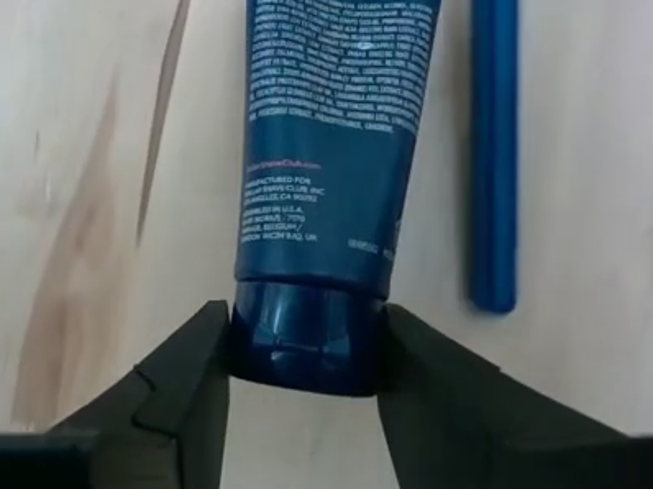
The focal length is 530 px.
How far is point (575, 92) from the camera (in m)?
0.154
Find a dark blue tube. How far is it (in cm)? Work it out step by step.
Pixel: (332, 146)
Endpoints: (244, 158), (411, 165)
Size in the image = sqrt((411 - 244)^2 + (165 - 158)^2) = 167 px
Actual size: about 3.1 cm
Depth = focal length * actual size / size in the image = 530 * 3.1 / 167 = 9.8 cm
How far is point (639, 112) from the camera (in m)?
0.154
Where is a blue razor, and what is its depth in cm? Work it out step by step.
Pixel: (493, 120)
Endpoints: (472, 123), (518, 123)
Size in the image = 518 - 472 = 46 px
Actual size: about 1.1 cm
Depth = focal length * actual size / size in the image = 530 * 1.1 / 46 = 12.7 cm
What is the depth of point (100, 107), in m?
0.147
